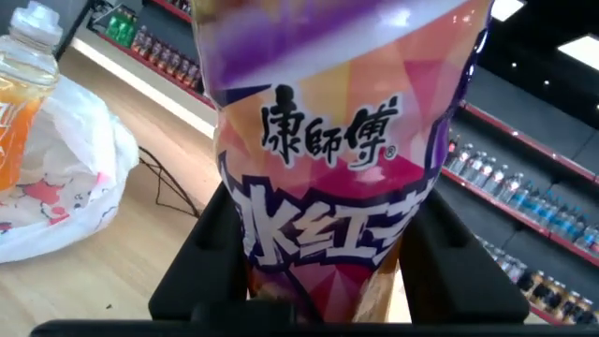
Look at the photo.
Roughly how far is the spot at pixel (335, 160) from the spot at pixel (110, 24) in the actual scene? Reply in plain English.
Straight-line distance, the spot at pixel (335, 160) to the spot at pixel (110, 24): 227.2 centimeters.

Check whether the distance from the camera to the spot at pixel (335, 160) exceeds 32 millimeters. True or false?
True

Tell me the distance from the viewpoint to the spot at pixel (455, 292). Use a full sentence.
The spot at pixel (455, 292) has a depth from the camera of 6.7 centimeters.

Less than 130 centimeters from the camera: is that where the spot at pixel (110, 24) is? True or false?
False

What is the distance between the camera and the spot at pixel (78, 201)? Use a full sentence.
Along the camera's viewing axis, the spot at pixel (78, 201) is 43.7 centimeters out.

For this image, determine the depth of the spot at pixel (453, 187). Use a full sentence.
The spot at pixel (453, 187) is at a depth of 192.6 centimeters.

